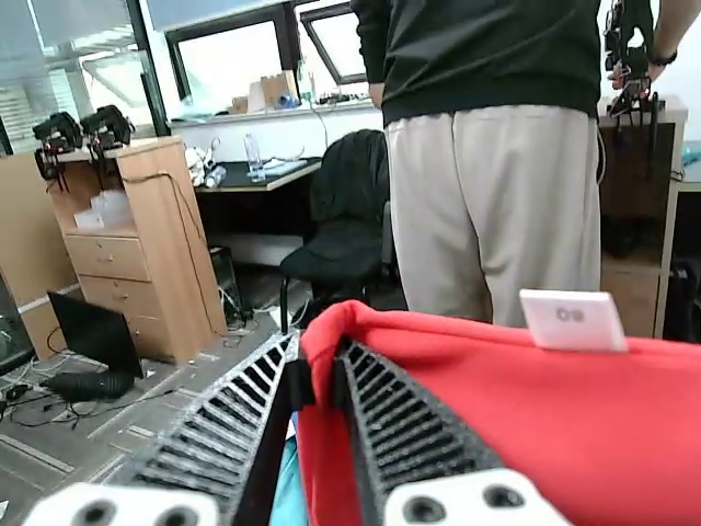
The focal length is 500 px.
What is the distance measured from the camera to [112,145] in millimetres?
1872

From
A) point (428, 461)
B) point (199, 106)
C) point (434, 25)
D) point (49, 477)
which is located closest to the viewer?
point (428, 461)

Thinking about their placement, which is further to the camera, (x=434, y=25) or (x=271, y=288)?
(x=271, y=288)

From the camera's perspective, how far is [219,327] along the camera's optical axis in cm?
221.6

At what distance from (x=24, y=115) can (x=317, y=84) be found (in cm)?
168.2

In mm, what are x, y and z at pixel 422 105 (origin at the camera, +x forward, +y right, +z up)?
(714, 121, 216)

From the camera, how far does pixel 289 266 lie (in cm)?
186.7

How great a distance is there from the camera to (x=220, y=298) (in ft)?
7.315

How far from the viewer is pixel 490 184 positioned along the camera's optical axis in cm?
69.4

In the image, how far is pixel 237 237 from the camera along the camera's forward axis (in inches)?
104.94

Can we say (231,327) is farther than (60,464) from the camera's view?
Yes

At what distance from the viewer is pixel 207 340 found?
217.5 centimetres

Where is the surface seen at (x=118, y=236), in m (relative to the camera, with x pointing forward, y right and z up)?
(1.954, -0.854, 0.081)

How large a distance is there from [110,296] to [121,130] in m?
0.715

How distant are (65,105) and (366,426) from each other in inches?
132.29

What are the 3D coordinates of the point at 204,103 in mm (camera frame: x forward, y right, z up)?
(2885, -769, 886)

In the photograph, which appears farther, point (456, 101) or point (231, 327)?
point (231, 327)

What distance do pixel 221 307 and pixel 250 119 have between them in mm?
972

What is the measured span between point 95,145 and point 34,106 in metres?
1.320

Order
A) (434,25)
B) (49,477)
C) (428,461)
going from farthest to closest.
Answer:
(49,477) → (434,25) → (428,461)

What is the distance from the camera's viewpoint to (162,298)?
1987 mm

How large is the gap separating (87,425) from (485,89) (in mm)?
1815

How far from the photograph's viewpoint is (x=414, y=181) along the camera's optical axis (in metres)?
0.766
